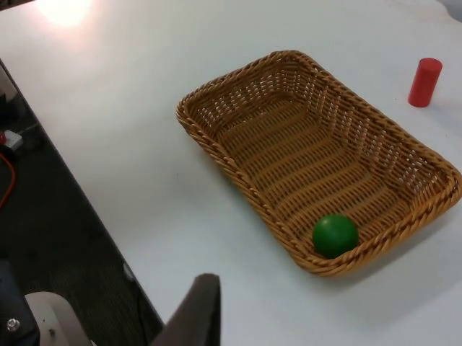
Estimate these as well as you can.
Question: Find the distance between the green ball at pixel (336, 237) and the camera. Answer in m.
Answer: 0.413 metres

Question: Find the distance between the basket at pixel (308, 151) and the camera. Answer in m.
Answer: 0.540 metres

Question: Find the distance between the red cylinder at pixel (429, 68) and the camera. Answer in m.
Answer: 0.566 metres

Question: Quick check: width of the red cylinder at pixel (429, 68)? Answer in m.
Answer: 0.027 metres

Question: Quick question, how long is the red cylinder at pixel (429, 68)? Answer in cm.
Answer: 6.4 centimetres

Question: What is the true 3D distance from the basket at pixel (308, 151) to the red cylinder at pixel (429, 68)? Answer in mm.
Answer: 192 millimetres

